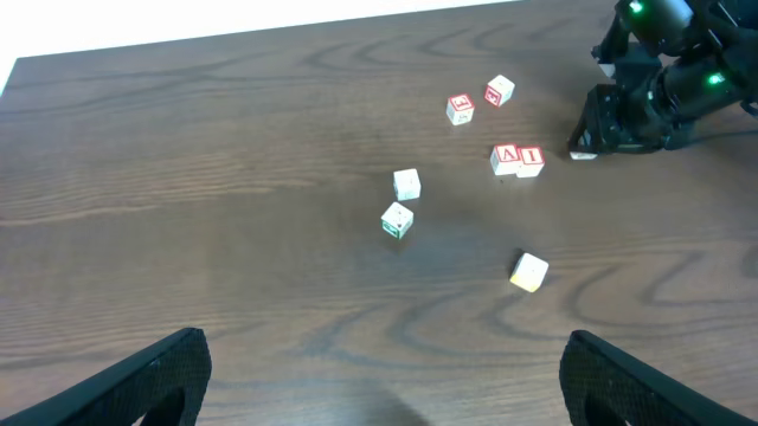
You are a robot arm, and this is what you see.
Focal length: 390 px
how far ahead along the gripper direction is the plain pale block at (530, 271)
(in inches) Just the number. 11.9
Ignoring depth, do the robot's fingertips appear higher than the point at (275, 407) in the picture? Yes
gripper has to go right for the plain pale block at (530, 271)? Yes
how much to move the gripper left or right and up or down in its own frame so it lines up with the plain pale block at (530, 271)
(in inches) 6.8 to the right / 7.3 down
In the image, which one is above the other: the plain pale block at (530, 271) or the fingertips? The plain pale block at (530, 271)
